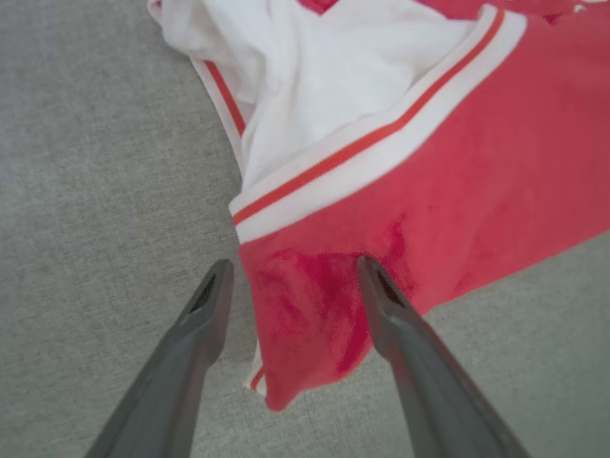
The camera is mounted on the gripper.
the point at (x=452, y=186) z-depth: 13.4 centimetres
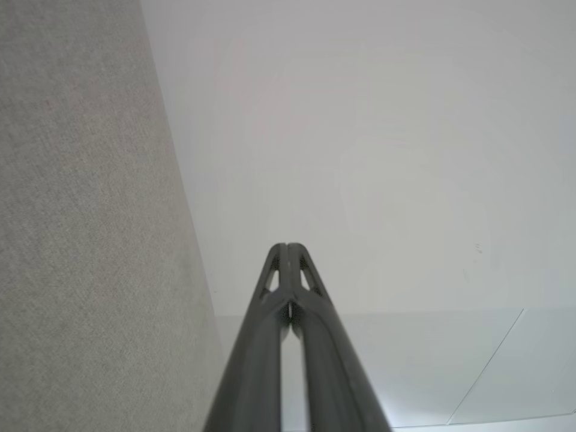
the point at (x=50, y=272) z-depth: 17.1 centimetres
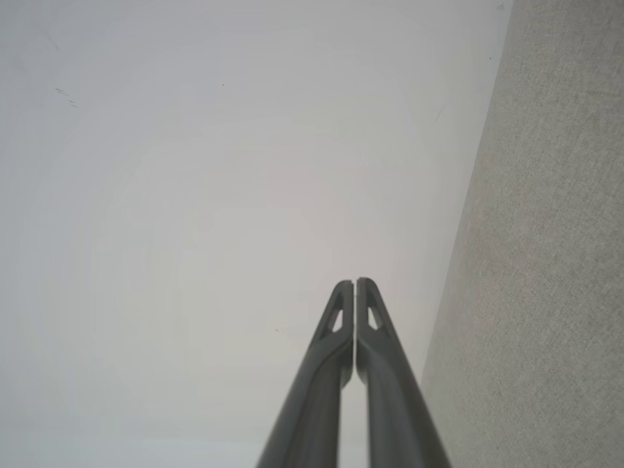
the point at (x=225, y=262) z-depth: 59.2 centimetres
